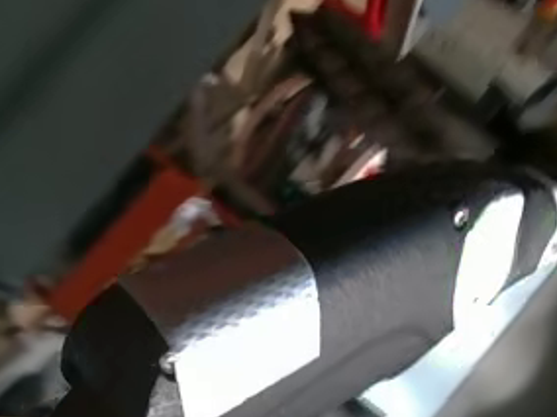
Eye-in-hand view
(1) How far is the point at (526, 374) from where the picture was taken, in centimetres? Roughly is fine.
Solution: about 573 cm
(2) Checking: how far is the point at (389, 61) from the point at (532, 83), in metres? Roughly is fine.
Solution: about 2.46 m
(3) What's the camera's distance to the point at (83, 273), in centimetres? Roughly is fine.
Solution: about 171 cm
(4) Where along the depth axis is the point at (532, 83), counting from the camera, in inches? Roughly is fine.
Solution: about 187 in
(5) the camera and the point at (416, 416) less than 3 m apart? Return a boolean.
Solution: false
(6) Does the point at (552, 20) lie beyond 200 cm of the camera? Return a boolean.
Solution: true
